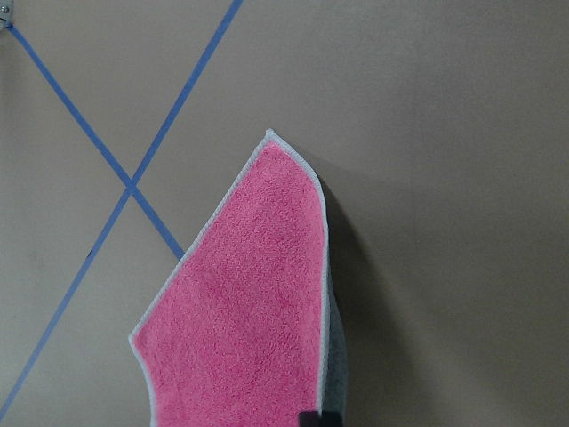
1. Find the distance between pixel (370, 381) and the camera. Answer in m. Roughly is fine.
0.27 m
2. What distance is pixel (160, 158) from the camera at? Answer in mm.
388 mm
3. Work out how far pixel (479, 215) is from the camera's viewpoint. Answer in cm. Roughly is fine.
24 cm
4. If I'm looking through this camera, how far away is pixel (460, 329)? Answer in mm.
242 mm
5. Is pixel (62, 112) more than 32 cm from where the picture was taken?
Yes
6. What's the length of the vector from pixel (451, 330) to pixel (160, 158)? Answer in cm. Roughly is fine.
29 cm
